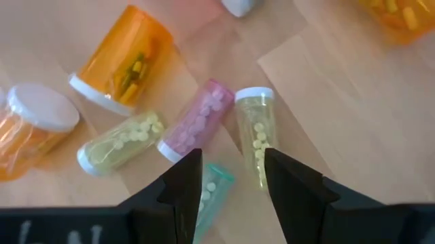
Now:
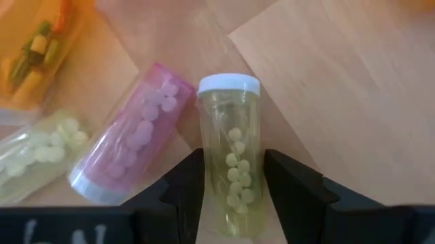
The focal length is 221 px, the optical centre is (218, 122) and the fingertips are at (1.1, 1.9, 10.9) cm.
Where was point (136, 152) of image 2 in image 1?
[195, 136]
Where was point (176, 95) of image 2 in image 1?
[222, 100]
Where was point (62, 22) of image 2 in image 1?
[151, 52]
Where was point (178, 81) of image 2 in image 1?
[223, 91]
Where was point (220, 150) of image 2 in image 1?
[250, 135]
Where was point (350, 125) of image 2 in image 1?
[342, 124]
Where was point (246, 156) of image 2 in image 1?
[267, 141]
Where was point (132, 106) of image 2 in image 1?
[193, 107]
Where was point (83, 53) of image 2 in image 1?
[162, 72]
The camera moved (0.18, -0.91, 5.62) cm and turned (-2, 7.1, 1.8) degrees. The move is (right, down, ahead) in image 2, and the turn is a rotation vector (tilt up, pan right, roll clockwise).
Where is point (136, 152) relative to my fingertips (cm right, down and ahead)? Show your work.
Same point in image 1: (195, 136)
Lens distortion: small
With the camera's turn undone = (195, 136) rotated by (2, -7.1, -1.8) degrees = (167, 130)
Disparity in x = 167 - 136 = 31 px
Pixels from centre = 167 - 218 = -51 px
Depth = (focal length * move right - pixels from centre * move ahead) / disparity = (221 * 0.18 - (-51) * 5.62) / 31 = (39.78 - (-286.62)) / 31 = 326.4 / 31 = 10.5 cm
Right of the camera = (x - centre x) * depth / focal length = (136 - 218) * 10.5 / 221 = -3.9 cm
Down from the camera = (y - centre y) * depth / focal length = (152 - 122) * 10.5 / 221 = 1.4 cm
Offset = (right, down, depth) - fingertips = (-3.9, 1.4, 10.5) - (1.1, 1.9, 10.9) = (-5.0, -0.5, -0.4) cm
Between the fingers? maybe
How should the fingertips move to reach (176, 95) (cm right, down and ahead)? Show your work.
Same point in image 1: (222, 100)
Lens distortion: small
With the camera's turn undone = (222, 100) rotated by (2, -7.1, -1.8) degrees = (194, 92)
Disparity in x = 194 - 176 = 18 px
Pixels from centre = 194 - 218 = -24 px
Depth = (focal length * move right - pixels from centre * move ahead) / disparity = (221 * 0.18 - (-24) * 5.62) / 18 = (39.78 - (-134.88)) / 18 = 174.66 / 18 = 9.7 cm
Right of the camera = (x - centre x) * depth / focal length = (176 - 218) * 9.7 / 221 = -1.8 cm
Down from the camera = (y - centre y) * depth / focal length = (95 - 122) * 9.7 / 221 = -1.2 cm
Offset = (right, down, depth) - fingertips = (-1.8, -1.2, 9.7) - (1.1, 1.9, 10.9) = (-2.9, -3.1, -1.2) cm
Between the fingers? no
